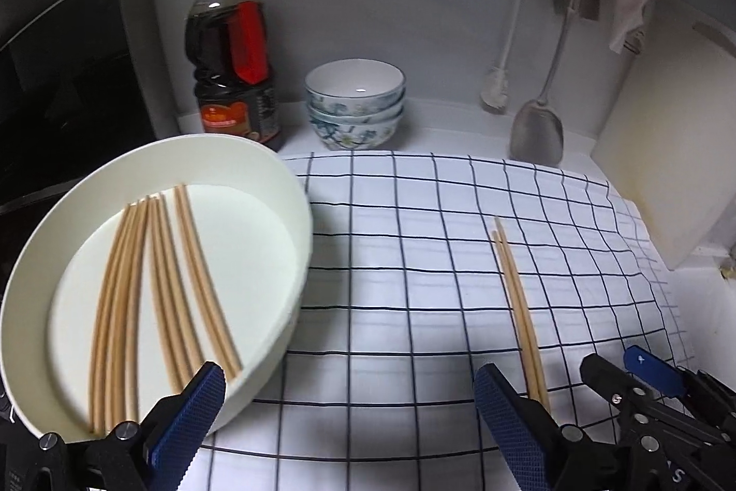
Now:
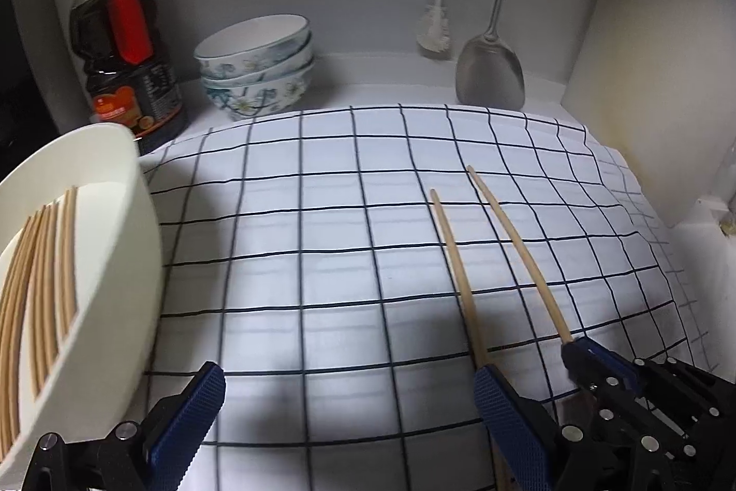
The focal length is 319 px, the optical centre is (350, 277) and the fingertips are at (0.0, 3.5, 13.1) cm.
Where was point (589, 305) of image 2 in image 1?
[598, 325]
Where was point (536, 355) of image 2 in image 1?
[562, 366]
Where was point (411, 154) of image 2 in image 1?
[477, 200]
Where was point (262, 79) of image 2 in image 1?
[367, 122]
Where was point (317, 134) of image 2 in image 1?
[408, 175]
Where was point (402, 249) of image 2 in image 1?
[472, 274]
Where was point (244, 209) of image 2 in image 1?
[355, 230]
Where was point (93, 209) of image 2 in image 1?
[212, 208]
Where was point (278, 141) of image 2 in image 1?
[378, 176]
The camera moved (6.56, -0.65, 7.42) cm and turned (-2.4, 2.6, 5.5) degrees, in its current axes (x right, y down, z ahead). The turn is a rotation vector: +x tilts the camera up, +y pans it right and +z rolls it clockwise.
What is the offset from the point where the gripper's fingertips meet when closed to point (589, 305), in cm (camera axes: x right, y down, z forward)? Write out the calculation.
In image 1: (598, 325)
Lens distortion: too large to triangulate
Depth ≈ 18.8 cm
Right of the camera ≈ 17.9 cm
Down from the camera ≈ 2.1 cm
From the fingertips = (right, down, depth) − fingertips = (17.9, 2.1, 18.8) − (0.0, 3.5, 13.1) = (17.9, -1.4, 5.7) cm
Would closing now pinch that exact spot? no
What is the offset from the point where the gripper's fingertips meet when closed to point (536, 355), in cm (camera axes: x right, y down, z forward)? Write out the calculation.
In image 1: (562, 366)
Lens distortion: too large to triangulate
Depth ≈ 16.8 cm
Right of the camera ≈ 11.5 cm
Down from the camera ≈ 4.8 cm
From the fingertips = (right, down, depth) − fingertips = (11.5, 4.8, 16.8) − (0.0, 3.5, 13.1) = (11.5, 1.3, 3.7) cm
Would closing now pinch that exact spot? no
